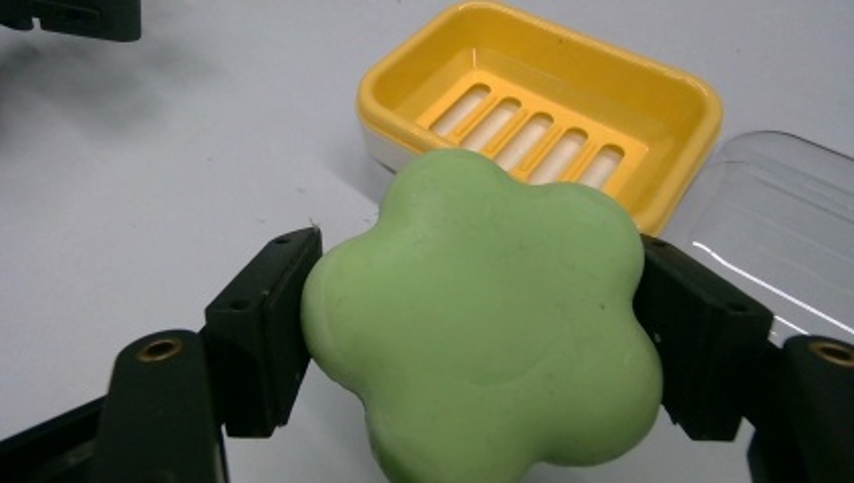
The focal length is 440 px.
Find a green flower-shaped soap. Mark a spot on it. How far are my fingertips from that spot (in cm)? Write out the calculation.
Where the fingertips would meet: pixel (460, 266), depth ~ 11.2 cm
Green flower-shaped soap: pixel (470, 325), depth ~ 6.2 cm
Ahead = object depth - fingertip depth = 6.2 - 11.2 = -5.0 cm
Right of the fingertips ~ -0.3 cm
Down from the fingertips ~ 0.5 cm
Straight-line distance = sqrt(ahead**2 + right**2 + down**2) = sqrt((-5.0)**2 + (-0.3)**2 + 0.5**2) = 5.0 cm
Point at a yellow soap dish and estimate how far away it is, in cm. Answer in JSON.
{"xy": [502, 85], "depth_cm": 21.3}
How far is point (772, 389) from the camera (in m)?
0.062
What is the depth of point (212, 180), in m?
0.207
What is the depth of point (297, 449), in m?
0.144
